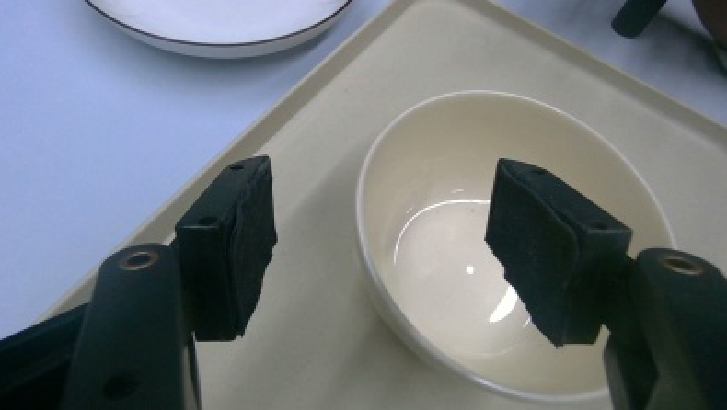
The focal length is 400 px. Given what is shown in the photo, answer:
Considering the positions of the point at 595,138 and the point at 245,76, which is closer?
the point at 595,138

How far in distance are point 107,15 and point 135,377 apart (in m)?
0.228

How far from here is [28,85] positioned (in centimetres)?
22.0

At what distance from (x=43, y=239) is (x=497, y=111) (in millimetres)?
217

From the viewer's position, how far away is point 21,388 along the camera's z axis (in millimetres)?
59

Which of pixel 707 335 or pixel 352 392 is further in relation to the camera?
pixel 352 392

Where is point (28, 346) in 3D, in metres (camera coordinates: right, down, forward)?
(-0.054, 0.023, 0.063)

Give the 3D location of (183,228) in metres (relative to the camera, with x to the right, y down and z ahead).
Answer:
(-0.034, 0.005, 0.074)

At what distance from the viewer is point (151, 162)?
209 millimetres

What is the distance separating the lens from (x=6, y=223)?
0.183 metres

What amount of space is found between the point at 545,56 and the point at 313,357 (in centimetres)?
26.5

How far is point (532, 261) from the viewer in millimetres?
90

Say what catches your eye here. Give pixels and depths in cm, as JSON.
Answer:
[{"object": "bowl", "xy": [442, 216], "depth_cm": 21.9}]

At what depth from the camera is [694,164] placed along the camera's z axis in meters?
0.268

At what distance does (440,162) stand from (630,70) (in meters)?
0.212

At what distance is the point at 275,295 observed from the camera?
0.186m

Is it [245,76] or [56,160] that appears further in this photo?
[245,76]

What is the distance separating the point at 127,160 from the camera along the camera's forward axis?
0.208 meters
